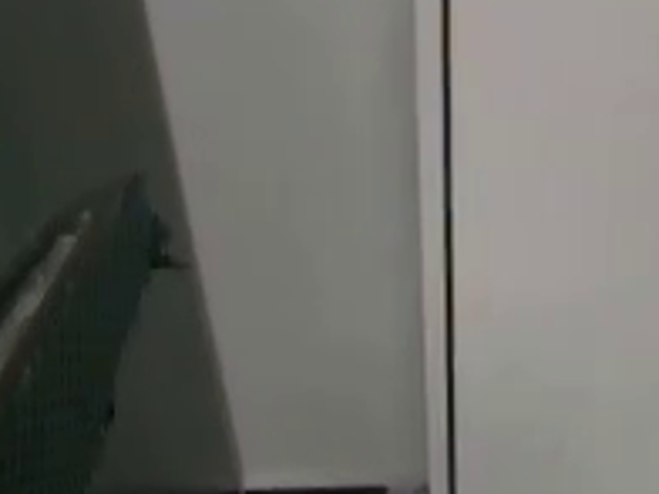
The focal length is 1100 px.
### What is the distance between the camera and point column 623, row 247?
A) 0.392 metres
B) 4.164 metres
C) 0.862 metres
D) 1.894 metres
A

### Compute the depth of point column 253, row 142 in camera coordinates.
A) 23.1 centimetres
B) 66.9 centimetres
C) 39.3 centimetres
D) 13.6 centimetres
B

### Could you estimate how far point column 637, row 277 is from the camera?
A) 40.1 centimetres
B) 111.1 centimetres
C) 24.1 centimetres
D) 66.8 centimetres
A

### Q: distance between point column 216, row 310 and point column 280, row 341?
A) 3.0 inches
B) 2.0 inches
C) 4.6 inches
B

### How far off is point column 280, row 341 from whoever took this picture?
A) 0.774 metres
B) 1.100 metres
A

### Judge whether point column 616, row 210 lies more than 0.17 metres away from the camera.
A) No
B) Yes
B

